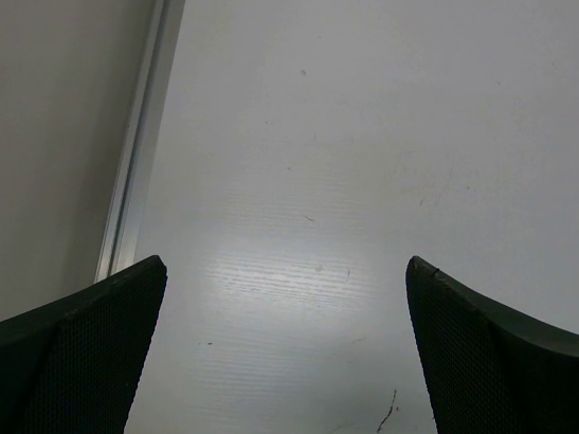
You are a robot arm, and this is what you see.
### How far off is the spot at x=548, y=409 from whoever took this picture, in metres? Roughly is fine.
0.06 m

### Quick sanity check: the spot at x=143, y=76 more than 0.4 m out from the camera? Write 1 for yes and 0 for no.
1

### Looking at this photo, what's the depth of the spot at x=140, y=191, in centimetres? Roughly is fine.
46 cm

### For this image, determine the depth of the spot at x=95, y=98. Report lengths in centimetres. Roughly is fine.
49 cm

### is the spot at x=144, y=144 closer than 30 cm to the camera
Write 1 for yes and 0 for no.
0

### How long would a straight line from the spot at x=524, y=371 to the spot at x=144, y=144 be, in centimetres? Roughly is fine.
46 cm

